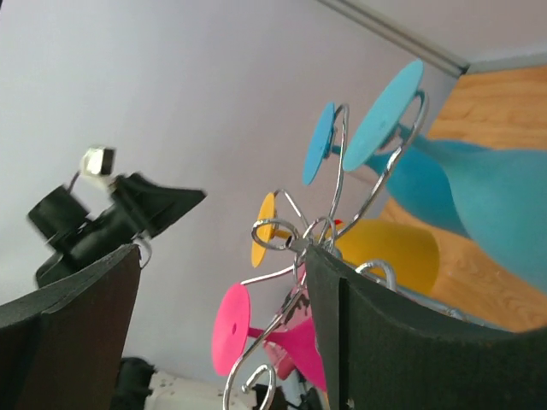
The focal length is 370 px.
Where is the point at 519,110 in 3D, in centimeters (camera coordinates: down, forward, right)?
(-14.9, 61.7, 38.6)

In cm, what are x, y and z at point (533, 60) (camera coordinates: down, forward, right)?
(-23.7, 63.9, 42.2)

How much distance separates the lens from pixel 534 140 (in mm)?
564

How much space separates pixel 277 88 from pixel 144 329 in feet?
2.287

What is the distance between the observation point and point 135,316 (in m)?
0.931

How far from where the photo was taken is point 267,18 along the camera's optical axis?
30.73 inches

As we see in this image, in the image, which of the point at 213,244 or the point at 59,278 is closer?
the point at 59,278

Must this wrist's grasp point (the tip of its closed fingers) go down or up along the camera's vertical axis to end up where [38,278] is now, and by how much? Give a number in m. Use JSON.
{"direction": "down", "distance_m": 0.091}

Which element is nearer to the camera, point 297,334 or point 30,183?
point 297,334

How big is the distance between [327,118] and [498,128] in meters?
0.463

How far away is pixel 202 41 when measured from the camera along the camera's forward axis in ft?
2.541

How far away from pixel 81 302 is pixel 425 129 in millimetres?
897

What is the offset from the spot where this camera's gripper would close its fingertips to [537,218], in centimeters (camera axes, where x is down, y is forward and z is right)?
(-1.2, 6.2, 16.1)

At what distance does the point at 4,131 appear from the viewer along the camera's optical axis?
765mm

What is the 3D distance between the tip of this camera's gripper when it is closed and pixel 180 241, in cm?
77.6

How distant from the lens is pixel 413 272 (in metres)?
0.360

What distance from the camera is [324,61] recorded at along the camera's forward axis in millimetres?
821

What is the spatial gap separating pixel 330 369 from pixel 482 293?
50.3cm

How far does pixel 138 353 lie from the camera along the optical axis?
3.154ft

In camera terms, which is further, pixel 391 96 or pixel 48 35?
pixel 48 35

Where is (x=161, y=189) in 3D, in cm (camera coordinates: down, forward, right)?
(-2.3, 51.2, -16.1)

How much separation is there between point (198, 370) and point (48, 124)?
740 millimetres

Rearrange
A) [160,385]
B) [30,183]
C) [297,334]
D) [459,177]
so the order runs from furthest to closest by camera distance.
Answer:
1. [30,183]
2. [160,385]
3. [297,334]
4. [459,177]

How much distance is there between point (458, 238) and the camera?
0.615 m

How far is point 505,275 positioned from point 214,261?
610mm

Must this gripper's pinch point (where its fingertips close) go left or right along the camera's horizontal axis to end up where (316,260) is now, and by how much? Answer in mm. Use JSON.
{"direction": "right", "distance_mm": 35}

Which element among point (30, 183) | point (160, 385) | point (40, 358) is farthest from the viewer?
point (30, 183)
